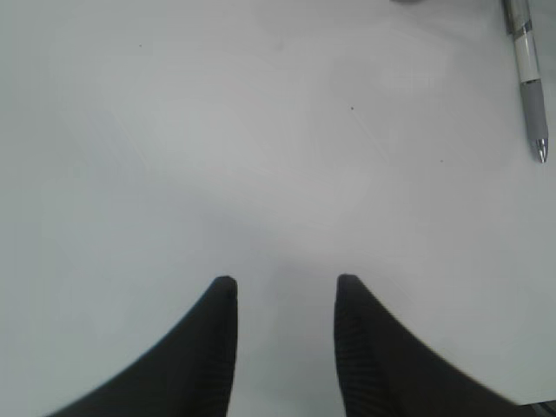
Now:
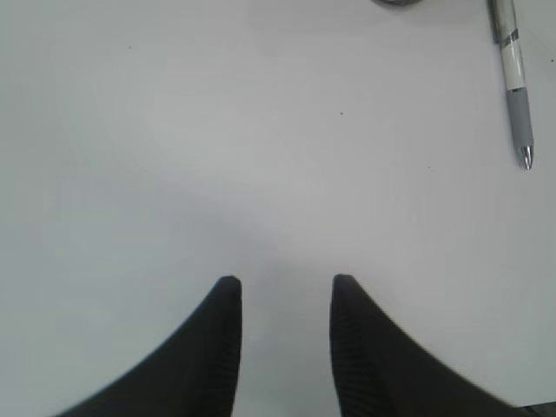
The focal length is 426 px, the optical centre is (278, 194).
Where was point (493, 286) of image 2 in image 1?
[507, 281]
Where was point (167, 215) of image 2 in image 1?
[179, 212]
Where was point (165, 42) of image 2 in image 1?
[175, 39]
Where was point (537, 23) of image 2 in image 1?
[551, 13]
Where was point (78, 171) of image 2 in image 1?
[91, 168]
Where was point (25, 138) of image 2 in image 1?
[39, 136]
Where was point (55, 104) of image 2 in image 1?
[68, 103]
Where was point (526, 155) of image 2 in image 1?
[541, 148]
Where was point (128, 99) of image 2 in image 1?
[139, 96]
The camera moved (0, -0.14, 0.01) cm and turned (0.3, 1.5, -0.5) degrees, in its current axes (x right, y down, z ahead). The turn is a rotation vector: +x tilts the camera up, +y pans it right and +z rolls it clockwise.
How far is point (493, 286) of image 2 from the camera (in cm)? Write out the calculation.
Same point in image 1: (507, 281)
Lens distortion: small
Corrected for the turn = (507, 281) rotated by (-0.3, -1.5, 0.5) degrees = (492, 284)
Shift in y = 284 - 286 = -2 px, too small to triangulate
Depth by eye: about 30.1 cm
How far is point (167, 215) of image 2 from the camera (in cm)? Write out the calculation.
Same point in image 1: (179, 212)
Lens distortion: small
Corrected for the turn = (179, 212) rotated by (-0.3, -1.5, 0.5) degrees = (167, 213)
Shift in y = 213 - 215 = -2 px, too small to triangulate
Depth by eye: about 28.1 cm
